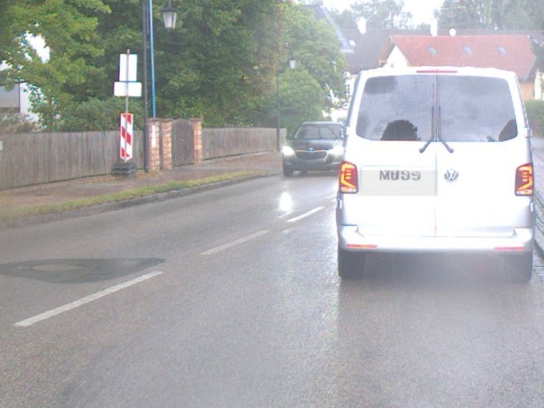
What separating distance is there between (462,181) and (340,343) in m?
2.70

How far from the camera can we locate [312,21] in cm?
7642

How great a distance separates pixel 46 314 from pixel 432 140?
3.55 m

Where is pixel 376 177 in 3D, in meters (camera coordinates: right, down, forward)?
(0.93, -0.23, 10.16)

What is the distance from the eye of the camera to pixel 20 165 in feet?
73.4

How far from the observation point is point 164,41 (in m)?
35.6

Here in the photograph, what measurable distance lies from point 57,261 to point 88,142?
1439 centimetres

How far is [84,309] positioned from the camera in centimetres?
924

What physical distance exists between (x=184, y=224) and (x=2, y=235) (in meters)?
2.75

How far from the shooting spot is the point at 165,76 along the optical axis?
36.2 meters

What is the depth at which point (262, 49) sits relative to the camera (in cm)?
4270

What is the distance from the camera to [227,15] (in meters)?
36.3

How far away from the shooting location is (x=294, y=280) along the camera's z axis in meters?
10.9

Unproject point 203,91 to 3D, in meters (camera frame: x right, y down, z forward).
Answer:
(-2.29, -3.62, 38.78)

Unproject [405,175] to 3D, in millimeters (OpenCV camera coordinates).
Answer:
(1186, -237, 10139)

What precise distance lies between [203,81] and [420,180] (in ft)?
91.1

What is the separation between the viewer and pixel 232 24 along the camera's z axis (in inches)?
1577
